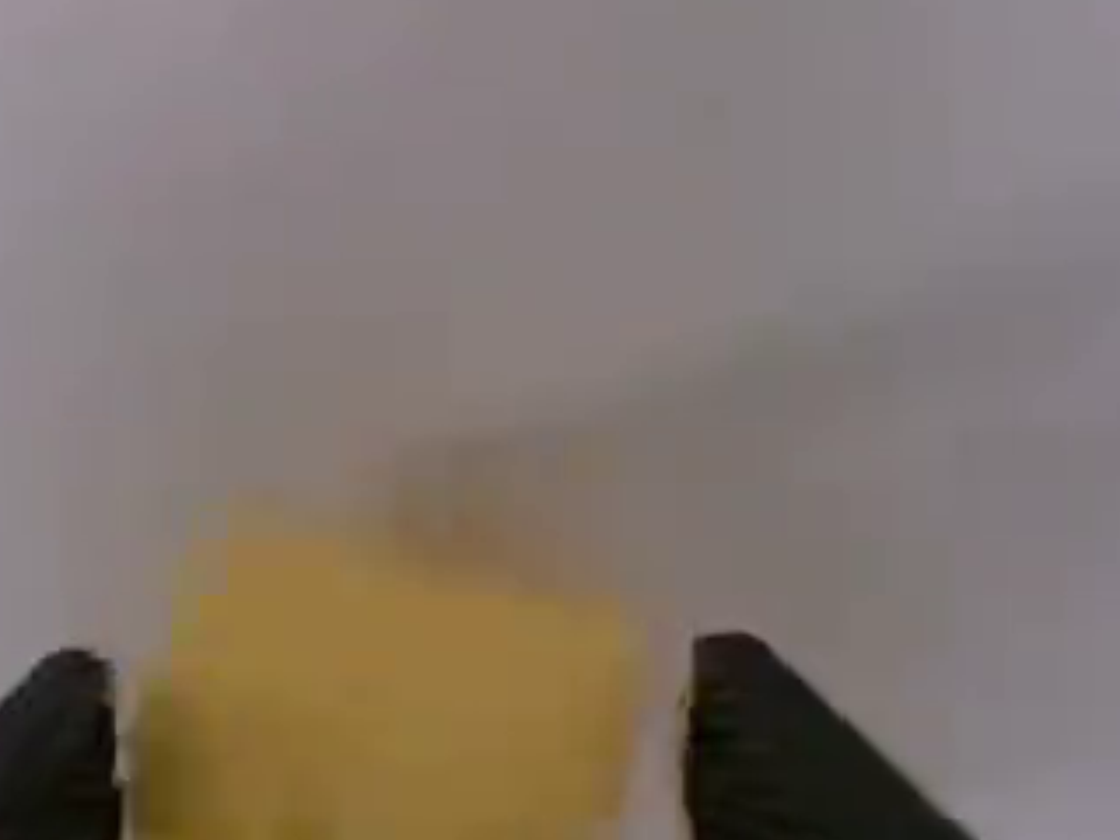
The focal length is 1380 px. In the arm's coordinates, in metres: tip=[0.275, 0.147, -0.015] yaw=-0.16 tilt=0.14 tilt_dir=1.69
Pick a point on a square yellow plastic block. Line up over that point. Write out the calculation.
Square yellow plastic block: at (383, 743)
Spot straight below the gripper: (409, 722)
Error right in the image ≈ -0.001 m
Error up in the image ≈ 0.003 m
Image right, in the arm's axes = (cos(yaw), sin(yaw)) = (cos(-0.16), sin(-0.16)) = (0.987, -0.159)
Image up, in the arm's axes = (-sin(yaw), cos(yaw)) = (0.159, 0.987)
Move = error right × image right + error up × image up = -0.001 × (0.987, -0.159) + 0.003 × (0.159, 0.987) = (-0.001, 0.003) m
Goal = tip + move = (0.275, 0.147) + (-0.001, 0.003) = (0.274, 0.150) m
Distance to move = √((-0.001)² + 0.003²) = 0.003 m
Lined up to begin with (within 0.02 m)? 0.003 < 0.02, so yes
